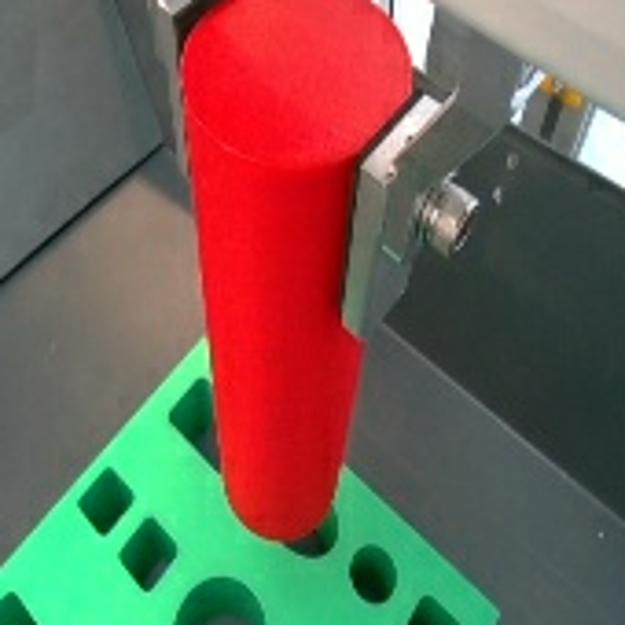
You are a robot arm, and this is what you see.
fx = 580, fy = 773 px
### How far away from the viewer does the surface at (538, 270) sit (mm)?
Around 373 mm.

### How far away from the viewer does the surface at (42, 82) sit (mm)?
Around 507 mm.

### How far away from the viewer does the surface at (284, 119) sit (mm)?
Around 116 mm.

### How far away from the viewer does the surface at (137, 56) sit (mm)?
Around 557 mm.

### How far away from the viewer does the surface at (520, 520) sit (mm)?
Around 409 mm.

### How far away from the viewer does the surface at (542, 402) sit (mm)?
Around 416 mm.

